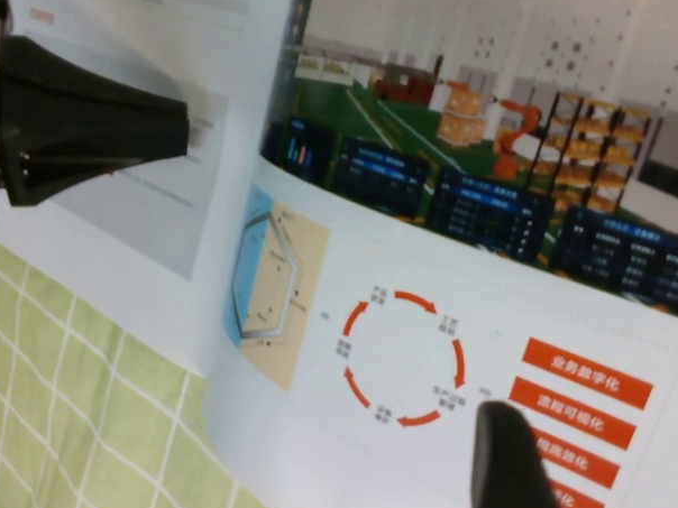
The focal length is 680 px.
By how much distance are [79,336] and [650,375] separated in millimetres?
302

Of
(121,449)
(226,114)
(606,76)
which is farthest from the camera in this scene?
(121,449)

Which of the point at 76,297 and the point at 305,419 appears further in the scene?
the point at 76,297

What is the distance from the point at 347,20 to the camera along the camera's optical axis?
0.681 feet

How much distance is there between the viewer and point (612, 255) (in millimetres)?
164

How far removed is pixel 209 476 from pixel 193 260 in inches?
3.90

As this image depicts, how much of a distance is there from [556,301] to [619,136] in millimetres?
42

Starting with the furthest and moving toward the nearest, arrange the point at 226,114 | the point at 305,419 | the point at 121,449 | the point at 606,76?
the point at 121,449, the point at 226,114, the point at 305,419, the point at 606,76

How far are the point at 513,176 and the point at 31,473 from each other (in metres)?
0.372

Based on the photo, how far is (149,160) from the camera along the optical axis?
0.300 meters

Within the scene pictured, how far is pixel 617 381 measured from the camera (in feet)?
0.545

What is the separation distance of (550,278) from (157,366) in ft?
0.718

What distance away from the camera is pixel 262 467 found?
235mm

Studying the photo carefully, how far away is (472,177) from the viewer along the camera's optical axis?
0.593 feet

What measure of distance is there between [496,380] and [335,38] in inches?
4.43

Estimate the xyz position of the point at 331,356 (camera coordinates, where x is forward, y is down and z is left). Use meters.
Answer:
(0.211, 0.032, 0.002)

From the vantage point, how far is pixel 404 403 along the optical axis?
197 mm

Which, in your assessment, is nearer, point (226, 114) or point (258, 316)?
point (258, 316)

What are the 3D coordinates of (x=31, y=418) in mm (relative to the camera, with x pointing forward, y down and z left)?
(414, 100, 186)

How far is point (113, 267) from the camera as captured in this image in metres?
0.348

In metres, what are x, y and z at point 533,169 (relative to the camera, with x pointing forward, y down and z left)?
(0.172, -0.021, -0.049)

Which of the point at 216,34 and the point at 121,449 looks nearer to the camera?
the point at 216,34

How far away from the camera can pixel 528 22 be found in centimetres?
17.2
